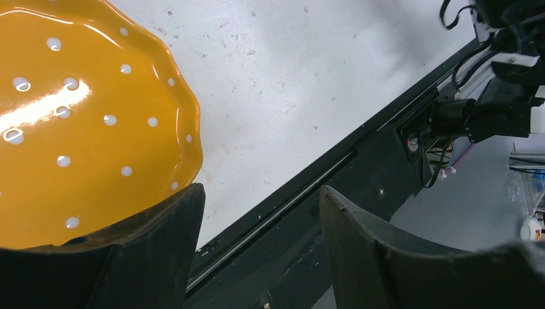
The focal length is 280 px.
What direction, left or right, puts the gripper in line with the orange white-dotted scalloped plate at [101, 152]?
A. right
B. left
B. left

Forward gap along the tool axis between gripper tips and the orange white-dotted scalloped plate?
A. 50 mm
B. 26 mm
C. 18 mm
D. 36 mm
A. 50 mm

